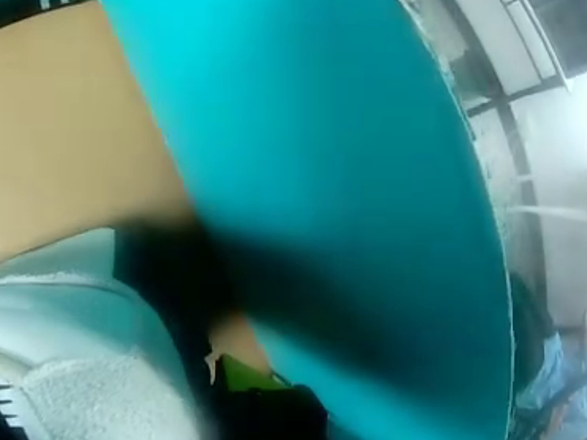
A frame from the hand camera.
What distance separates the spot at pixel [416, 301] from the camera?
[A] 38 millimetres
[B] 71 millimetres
B
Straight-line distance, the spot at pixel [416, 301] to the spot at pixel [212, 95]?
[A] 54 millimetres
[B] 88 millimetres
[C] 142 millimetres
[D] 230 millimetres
B
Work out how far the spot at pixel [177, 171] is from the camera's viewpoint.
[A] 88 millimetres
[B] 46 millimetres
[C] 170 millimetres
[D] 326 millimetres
C
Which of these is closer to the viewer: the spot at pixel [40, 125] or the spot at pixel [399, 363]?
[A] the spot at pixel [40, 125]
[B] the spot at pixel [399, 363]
B
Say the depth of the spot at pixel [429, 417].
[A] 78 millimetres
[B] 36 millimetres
A
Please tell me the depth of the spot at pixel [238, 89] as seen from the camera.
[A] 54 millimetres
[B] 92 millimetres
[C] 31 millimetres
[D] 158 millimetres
B
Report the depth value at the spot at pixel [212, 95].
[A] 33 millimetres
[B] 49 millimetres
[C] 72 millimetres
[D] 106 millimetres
D
